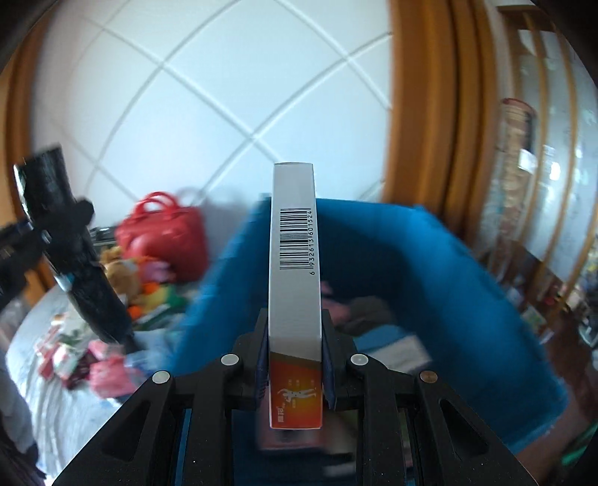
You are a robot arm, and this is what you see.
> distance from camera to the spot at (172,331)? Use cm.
49.3cm
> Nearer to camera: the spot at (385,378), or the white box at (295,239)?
the spot at (385,378)
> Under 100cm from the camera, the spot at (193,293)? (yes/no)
yes
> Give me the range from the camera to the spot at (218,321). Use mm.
250mm
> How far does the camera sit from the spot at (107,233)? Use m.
0.624m
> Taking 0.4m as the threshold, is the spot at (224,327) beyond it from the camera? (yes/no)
no
